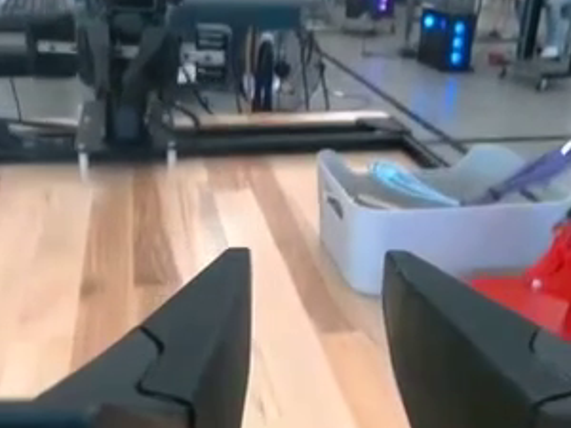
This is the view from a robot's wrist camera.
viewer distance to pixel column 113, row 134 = 0.761 meters
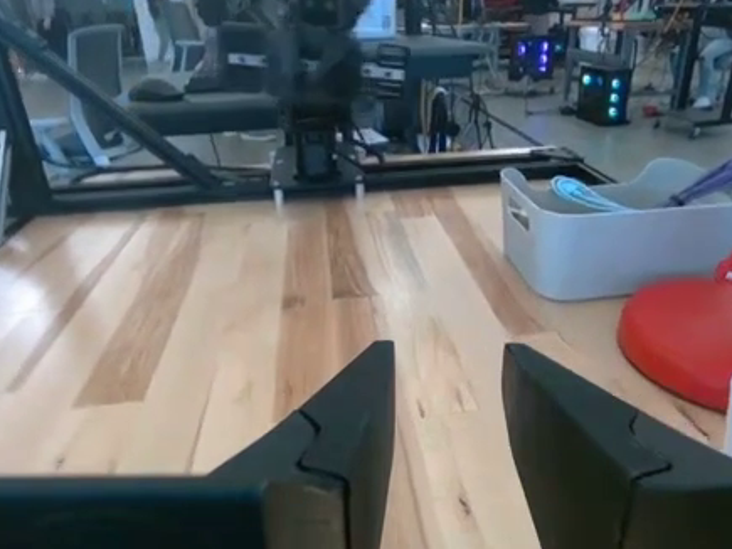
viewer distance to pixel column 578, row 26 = 4.800 meters
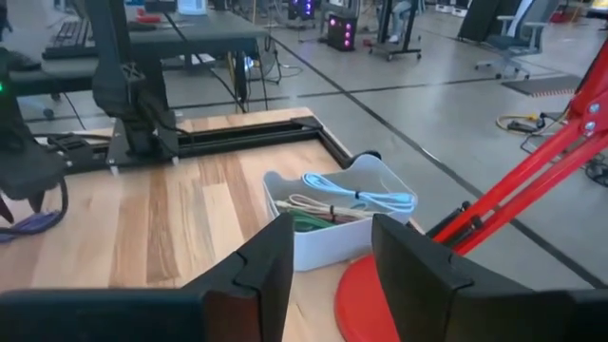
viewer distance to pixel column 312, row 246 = 0.386 meters
